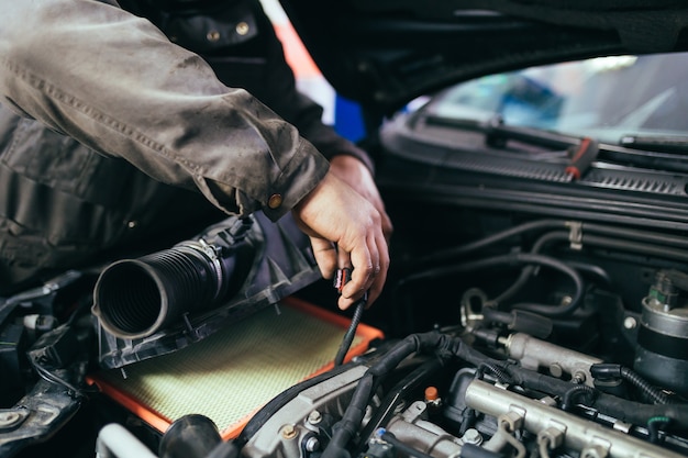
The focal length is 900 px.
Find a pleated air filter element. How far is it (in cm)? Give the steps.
Position in the image: (234, 368)
Edges: (115, 401), (379, 331)
Size in the image = sqrt((379 - 115)**2 + (401 - 331)**2) = 273 px
True size ~ 30.2 cm
Distance from the camera = focal length * true size / size in the image = 900 * 30.2 / 273 = 99.6 cm
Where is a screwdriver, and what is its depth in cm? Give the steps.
Position in the image: (355, 319)
Edges: (340, 365), (348, 267)
Size in the image = sqrt((348 - 340)**2 + (365 - 267)**2) = 98 px
True size ~ 10.2 cm
Distance from the camera = focal length * true size / size in the image = 900 * 10.2 / 98 = 93.7 cm
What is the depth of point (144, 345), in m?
0.920
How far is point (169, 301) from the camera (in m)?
0.872
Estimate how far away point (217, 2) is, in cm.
112.7
